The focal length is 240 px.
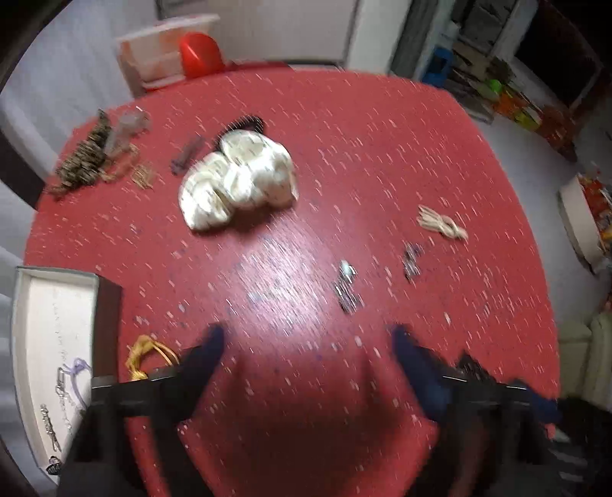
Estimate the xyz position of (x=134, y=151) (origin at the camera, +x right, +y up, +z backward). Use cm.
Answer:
(-20.7, 13.1, -20.2)

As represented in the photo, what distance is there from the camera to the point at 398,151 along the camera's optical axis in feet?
0.769

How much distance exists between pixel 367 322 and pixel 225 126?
0.827ft

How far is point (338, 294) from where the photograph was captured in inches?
6.93

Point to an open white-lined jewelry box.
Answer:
[54,344]

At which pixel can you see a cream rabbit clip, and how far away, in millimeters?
(442, 224), 203 millimeters

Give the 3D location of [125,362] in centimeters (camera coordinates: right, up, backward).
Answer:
(-15.3, -8.5, -14.0)

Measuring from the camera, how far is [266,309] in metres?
0.168

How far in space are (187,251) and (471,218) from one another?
28.8 cm

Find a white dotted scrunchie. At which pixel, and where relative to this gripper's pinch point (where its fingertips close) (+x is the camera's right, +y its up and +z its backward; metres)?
(237, 180), offset (-0.047, 0.089, -0.017)

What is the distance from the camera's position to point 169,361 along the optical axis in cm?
14.1

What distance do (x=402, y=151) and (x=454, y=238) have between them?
11.4 cm

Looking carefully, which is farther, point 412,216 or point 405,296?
point 412,216

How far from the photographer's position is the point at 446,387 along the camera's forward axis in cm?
6.3

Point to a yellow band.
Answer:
(147,356)

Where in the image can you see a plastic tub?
[168, 61]

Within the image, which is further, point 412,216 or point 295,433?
point 412,216

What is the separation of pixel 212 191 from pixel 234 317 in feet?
0.308

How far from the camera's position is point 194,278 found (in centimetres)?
17.0

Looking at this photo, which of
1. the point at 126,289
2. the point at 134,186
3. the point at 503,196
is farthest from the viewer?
the point at 503,196

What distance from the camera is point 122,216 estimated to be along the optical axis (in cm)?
18.1

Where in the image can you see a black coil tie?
(249,122)

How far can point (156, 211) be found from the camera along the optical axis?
7.32 inches
